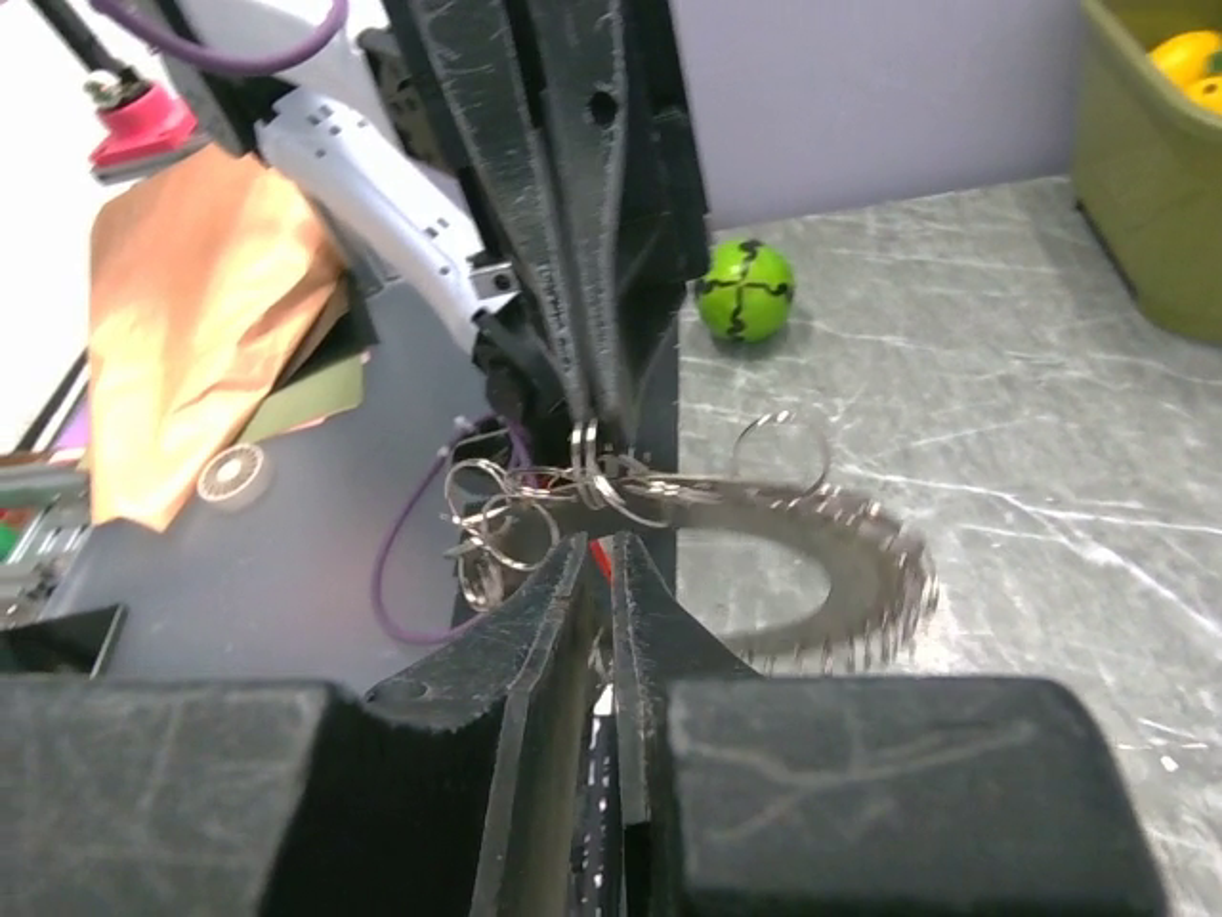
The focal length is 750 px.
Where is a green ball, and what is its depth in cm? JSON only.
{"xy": [745, 291], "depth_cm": 57.4}
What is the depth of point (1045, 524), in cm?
47.0
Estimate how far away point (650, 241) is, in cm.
21.2
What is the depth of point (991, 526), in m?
0.478
